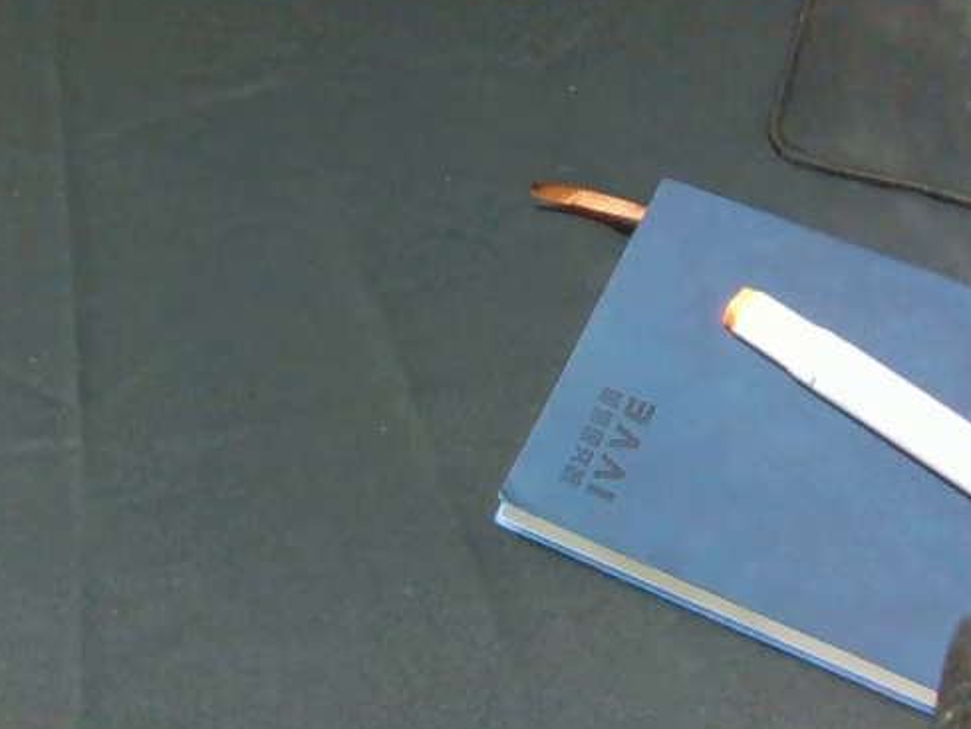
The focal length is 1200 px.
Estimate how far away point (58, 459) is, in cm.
40.4
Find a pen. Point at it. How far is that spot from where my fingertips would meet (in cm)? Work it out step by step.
Where the fingertips would meet: at (415, 719), depth ≈ 12.4 cm
Pen: at (823, 360), depth ≈ 39.1 cm
Ahead = object depth − fingertip depth = 39.1 − 12.4 = 26.7 cm
Right of the fingertips ≈ 13.9 cm
Down from the fingertips ≈ -5.1 cm
Total distance = √(ahead² + right² + down²) = √(26.7² + 13.9² + (-5.1)²) = 30.5 cm
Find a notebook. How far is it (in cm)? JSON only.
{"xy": [678, 463], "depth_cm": 38.3}
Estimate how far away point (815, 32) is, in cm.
51.3
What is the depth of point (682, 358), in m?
0.404
